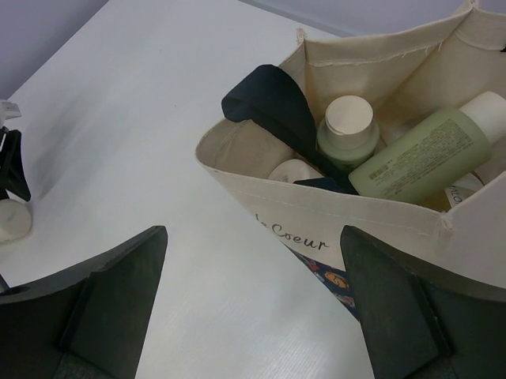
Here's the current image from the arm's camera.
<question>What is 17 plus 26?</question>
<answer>43</answer>
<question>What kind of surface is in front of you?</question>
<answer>It's a plain, smooth, pale grey or white surface.</answer>
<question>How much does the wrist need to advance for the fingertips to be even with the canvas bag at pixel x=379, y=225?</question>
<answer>0.033 m.</answer>
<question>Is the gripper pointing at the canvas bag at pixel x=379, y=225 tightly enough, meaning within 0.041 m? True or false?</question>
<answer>False.</answer>
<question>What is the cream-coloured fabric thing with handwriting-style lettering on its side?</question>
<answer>A cloth bag</answer>
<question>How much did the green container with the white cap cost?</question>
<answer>Can't tell from the photo</answer>
